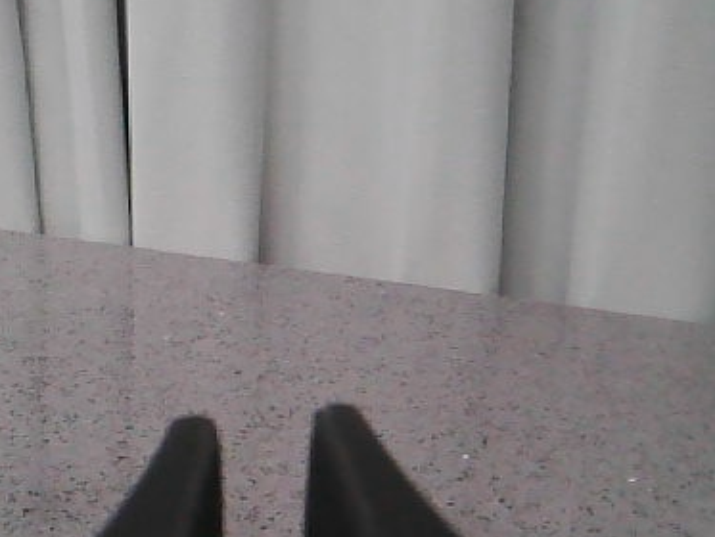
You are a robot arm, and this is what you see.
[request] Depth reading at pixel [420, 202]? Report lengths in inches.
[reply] 24.8 inches
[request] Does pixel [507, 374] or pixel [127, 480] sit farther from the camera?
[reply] pixel [507, 374]
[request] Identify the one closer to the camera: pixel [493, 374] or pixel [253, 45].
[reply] pixel [493, 374]
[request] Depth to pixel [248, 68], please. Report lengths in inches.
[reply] 24.8 inches
